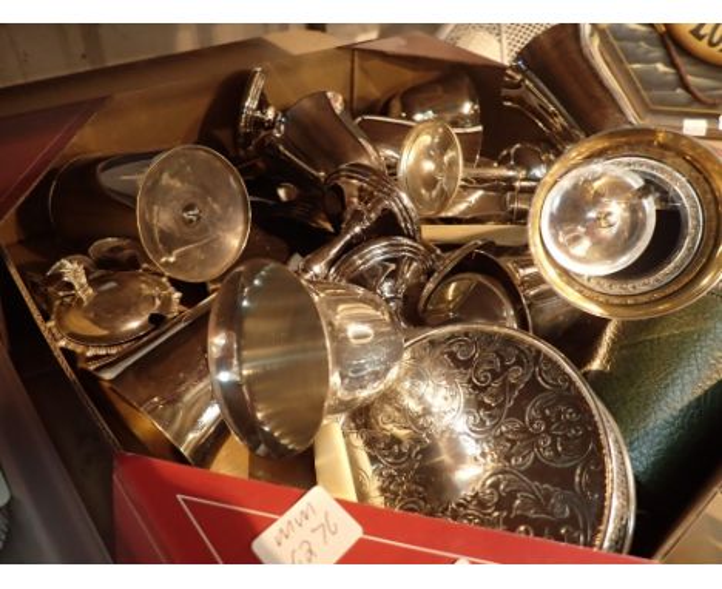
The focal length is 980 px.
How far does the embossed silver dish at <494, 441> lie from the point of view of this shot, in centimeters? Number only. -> 57.0
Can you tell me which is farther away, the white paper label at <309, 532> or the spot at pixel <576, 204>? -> spot at pixel <576, 204>
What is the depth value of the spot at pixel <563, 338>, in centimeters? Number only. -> 65.4
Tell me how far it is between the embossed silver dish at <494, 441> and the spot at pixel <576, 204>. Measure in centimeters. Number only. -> 15.4
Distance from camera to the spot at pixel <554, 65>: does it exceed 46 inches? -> No.
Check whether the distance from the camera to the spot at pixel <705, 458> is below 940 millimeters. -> Yes.
